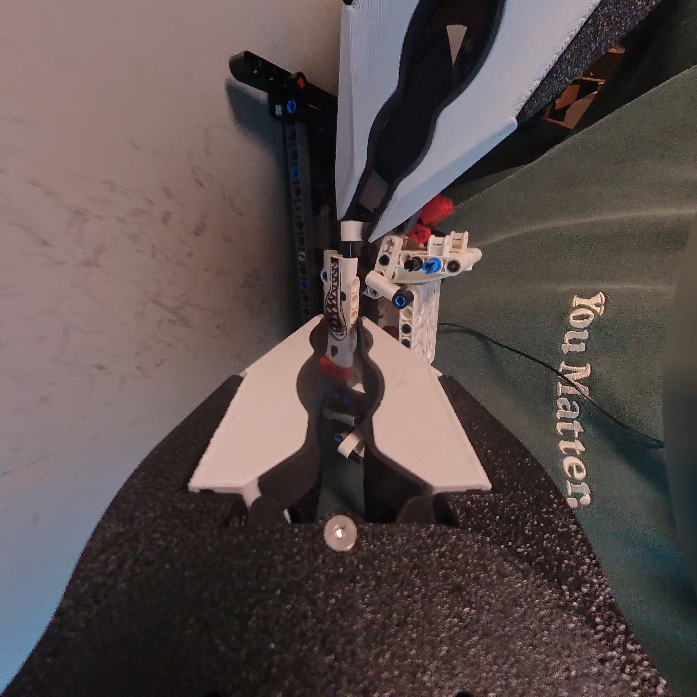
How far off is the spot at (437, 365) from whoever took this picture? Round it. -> 0.22 meters
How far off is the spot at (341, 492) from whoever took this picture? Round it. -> 0.25 meters
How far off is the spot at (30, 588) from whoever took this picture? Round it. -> 0.10 meters
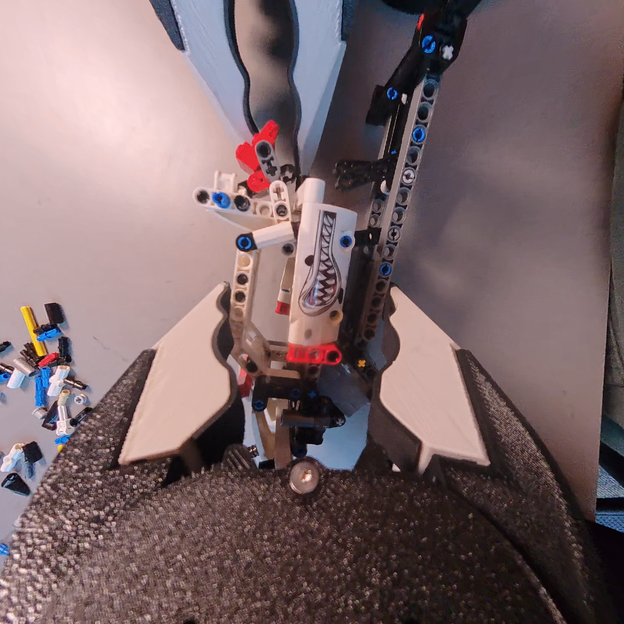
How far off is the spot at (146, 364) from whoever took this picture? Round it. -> 0.08 meters
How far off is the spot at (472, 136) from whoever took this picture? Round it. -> 0.16 meters
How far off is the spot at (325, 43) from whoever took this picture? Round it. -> 0.11 meters
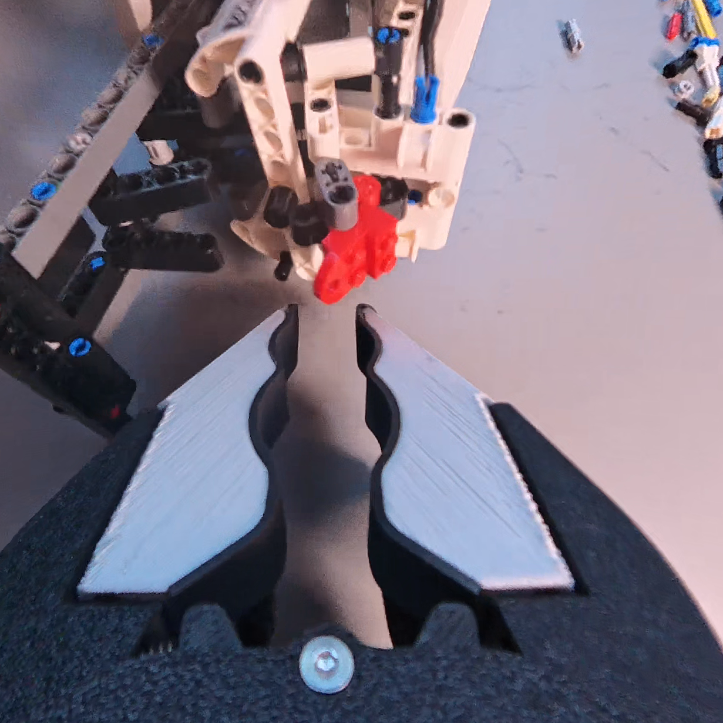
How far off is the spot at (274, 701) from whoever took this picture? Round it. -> 0.05 meters
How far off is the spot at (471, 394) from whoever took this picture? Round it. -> 0.10 meters
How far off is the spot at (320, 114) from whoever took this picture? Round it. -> 0.11 meters
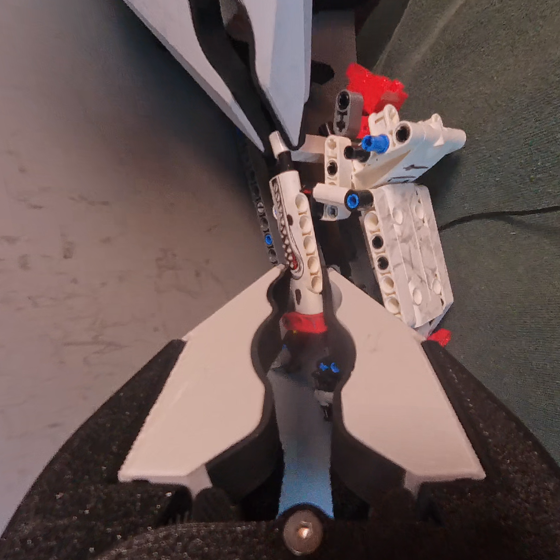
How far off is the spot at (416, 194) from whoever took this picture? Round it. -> 0.15 meters
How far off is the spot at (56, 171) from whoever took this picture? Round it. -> 0.14 meters
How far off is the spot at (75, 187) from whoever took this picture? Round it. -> 0.15 meters
